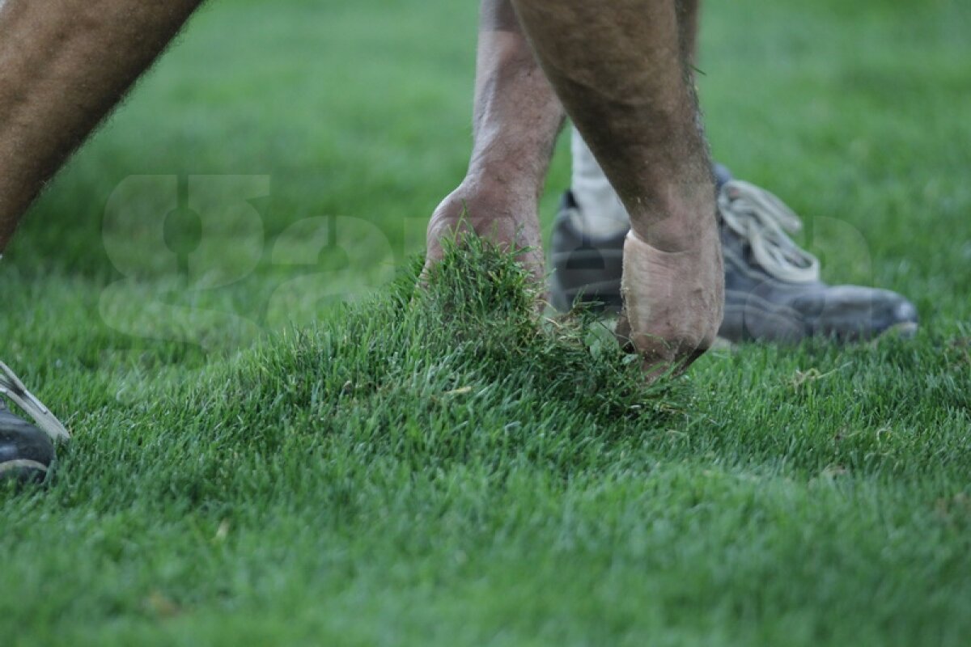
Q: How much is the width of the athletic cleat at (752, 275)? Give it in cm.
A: around 12 cm
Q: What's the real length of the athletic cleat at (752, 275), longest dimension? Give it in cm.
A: around 29 cm
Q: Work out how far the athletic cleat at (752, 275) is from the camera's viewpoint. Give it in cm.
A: around 120 cm
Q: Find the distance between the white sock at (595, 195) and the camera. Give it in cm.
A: around 121 cm
